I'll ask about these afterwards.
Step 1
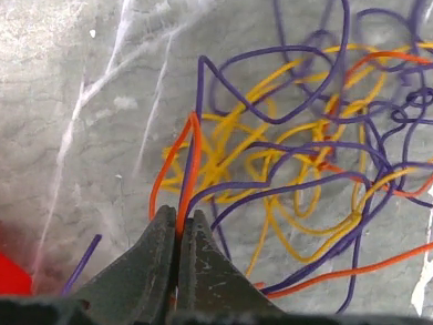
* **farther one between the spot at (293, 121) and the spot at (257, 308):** The spot at (293, 121)
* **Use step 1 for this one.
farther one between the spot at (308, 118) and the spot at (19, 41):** The spot at (308, 118)
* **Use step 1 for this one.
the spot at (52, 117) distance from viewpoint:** 188 millimeters
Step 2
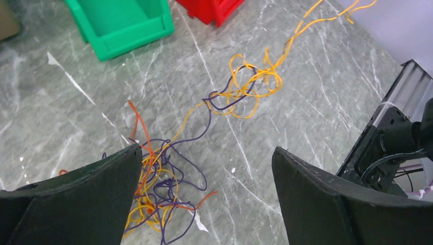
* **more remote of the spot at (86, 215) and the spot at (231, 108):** The spot at (231, 108)
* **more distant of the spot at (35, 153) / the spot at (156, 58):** The spot at (156, 58)
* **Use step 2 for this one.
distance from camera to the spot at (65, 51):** 309 millimeters
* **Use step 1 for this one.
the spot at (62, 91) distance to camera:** 186 millimeters
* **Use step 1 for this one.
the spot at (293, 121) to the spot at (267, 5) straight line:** 50 millimeters
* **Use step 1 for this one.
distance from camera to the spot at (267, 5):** 195 millimeters
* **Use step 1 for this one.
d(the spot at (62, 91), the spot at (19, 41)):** 24 millimeters
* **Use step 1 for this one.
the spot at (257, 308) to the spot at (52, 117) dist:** 138 millimeters
